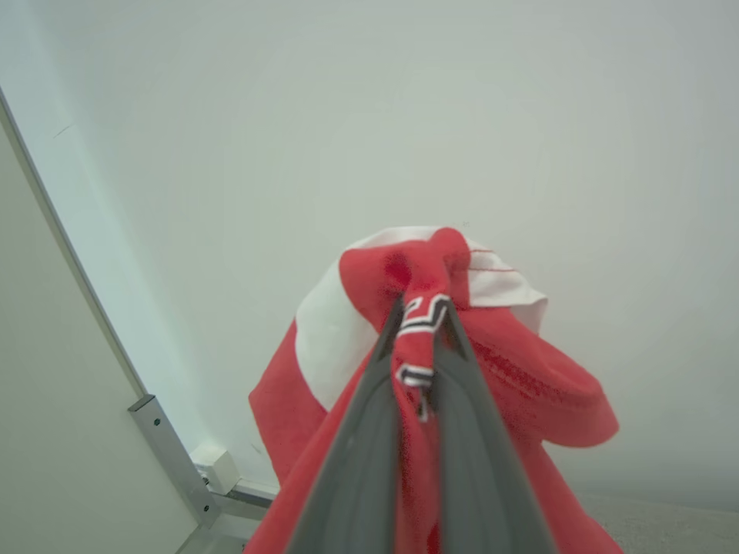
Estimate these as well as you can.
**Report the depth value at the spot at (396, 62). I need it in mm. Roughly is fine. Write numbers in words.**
three hundred ninety-eight millimetres

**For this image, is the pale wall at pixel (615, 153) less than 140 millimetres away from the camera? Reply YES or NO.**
NO

